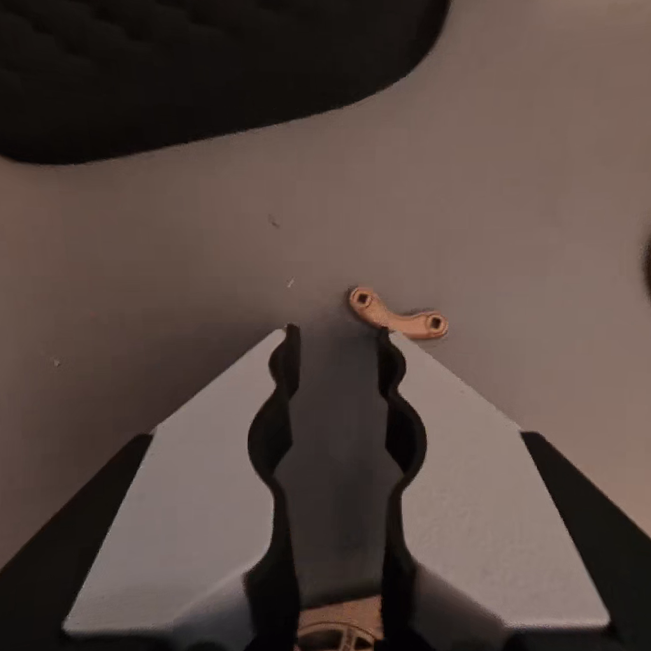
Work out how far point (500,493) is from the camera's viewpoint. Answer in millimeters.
78 mm
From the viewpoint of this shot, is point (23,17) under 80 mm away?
no
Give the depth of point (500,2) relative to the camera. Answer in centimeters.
18 cm
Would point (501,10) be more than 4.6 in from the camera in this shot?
yes
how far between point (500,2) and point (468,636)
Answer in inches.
8 in
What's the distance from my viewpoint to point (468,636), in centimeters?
6 cm
